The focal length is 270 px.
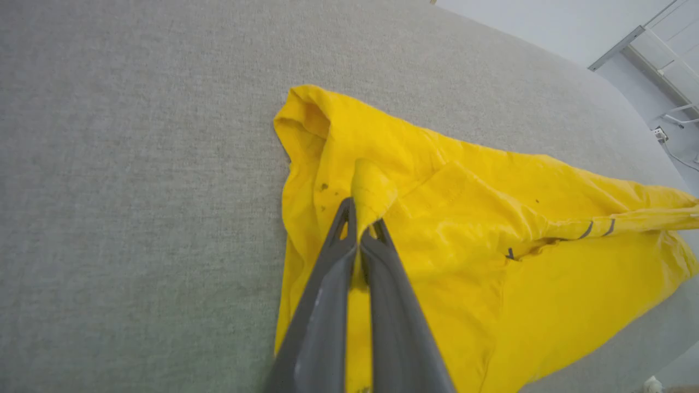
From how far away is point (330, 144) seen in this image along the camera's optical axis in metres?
0.140

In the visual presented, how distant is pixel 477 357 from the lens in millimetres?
142

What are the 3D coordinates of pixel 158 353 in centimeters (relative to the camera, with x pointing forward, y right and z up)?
(10.6, -7.9, -7.0)

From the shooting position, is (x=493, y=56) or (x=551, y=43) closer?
(x=493, y=56)

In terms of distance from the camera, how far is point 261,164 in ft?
0.493

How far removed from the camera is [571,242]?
0.205 metres

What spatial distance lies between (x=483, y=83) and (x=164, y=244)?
1.004 feet

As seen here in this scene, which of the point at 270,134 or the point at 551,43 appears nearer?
the point at 270,134

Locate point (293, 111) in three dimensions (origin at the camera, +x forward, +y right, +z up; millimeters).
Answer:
(157, -33, 44)

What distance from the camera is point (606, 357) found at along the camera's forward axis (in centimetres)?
19.7

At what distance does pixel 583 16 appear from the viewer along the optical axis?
3.613 feet

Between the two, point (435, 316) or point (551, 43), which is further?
point (551, 43)

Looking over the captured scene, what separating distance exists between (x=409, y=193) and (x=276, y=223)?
0.077m

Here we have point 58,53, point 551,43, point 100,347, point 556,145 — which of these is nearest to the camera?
point 100,347

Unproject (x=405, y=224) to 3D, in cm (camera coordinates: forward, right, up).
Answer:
(13.5, 2.9, -1.9)

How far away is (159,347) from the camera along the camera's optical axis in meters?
0.107

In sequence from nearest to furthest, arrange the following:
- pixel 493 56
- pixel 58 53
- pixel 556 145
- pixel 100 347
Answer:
pixel 100 347 → pixel 58 53 → pixel 556 145 → pixel 493 56

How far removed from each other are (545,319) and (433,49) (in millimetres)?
256

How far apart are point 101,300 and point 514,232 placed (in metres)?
0.209

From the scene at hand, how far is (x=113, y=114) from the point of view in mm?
134

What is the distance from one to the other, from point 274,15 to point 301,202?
164mm

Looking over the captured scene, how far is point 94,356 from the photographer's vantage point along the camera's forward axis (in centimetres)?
9.8

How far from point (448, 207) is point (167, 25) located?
21.4 cm
